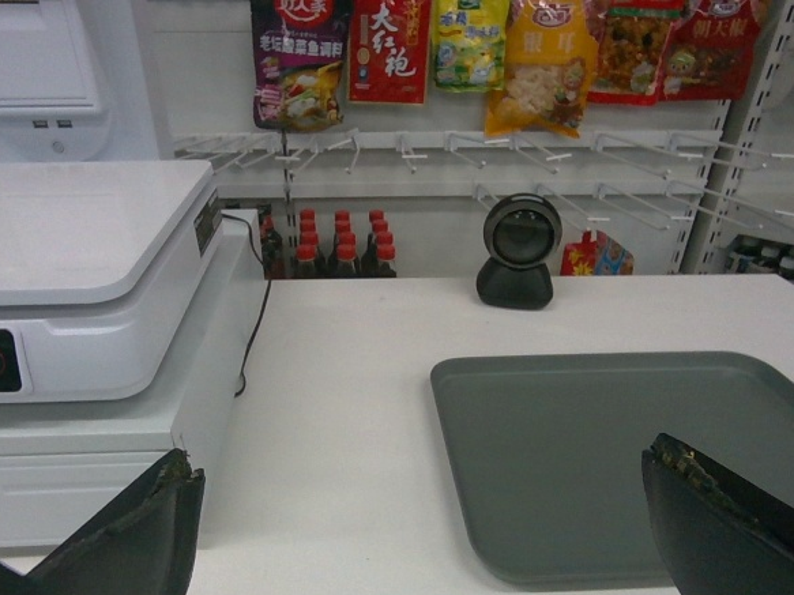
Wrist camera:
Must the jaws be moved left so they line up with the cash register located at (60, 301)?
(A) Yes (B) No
(A) Yes
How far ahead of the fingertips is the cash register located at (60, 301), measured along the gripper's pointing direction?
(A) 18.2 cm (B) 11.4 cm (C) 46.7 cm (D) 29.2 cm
(A) 18.2 cm
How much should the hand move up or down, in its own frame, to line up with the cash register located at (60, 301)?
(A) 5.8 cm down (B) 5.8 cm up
(A) 5.8 cm down
